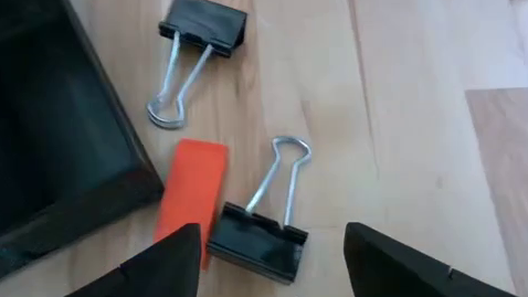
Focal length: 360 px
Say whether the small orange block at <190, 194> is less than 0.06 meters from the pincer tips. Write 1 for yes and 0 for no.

1

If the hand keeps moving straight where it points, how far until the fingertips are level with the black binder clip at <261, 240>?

Close to 1.5 centimeters.

